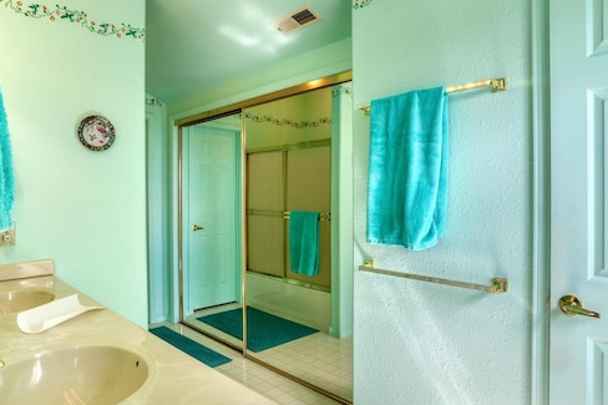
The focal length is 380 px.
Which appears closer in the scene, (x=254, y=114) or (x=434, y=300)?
(x=434, y=300)

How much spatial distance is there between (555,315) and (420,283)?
19.4 inches

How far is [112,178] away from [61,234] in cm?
38

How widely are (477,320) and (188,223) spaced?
3.00 m

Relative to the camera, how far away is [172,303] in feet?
12.4

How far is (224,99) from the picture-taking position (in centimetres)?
322

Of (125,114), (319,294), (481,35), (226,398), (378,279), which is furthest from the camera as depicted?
(319,294)

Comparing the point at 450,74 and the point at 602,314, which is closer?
the point at 602,314

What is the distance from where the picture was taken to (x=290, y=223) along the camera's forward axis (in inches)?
141

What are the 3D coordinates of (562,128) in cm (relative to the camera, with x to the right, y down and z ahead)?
(83, -23, 120)

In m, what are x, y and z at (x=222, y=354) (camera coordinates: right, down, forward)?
(-0.66, 1.24, 3.13)

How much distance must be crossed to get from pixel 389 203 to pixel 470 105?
1.59ft

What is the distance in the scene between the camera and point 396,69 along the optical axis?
165cm

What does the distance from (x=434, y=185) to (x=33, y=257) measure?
6.28ft

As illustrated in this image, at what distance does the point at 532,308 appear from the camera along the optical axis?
1.28m

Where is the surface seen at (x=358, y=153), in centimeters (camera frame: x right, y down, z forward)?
(26, -23, 182)

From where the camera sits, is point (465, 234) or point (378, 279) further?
point (378, 279)

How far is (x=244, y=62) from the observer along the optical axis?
9.32 feet

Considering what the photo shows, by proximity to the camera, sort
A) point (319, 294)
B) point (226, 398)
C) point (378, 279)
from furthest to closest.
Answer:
point (319, 294) > point (378, 279) > point (226, 398)

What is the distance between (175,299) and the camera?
3775mm

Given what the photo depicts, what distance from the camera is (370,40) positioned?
5.73 ft

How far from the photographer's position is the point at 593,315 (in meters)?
1.14

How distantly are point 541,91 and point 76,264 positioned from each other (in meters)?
2.24
